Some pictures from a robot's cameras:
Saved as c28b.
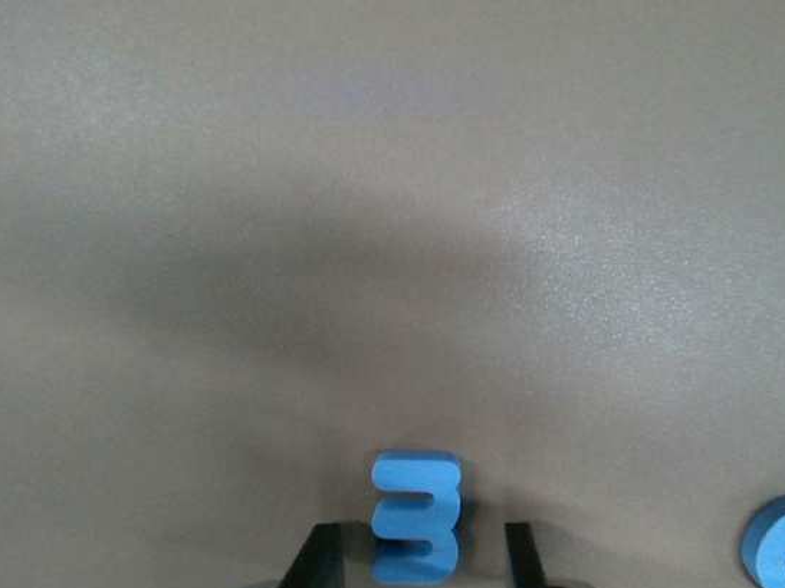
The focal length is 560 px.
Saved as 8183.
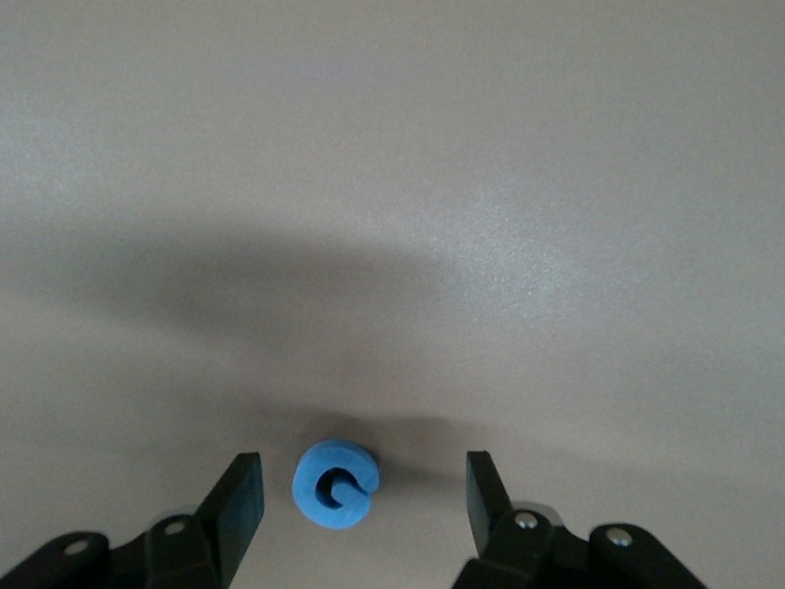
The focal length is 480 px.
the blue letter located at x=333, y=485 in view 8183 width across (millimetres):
30
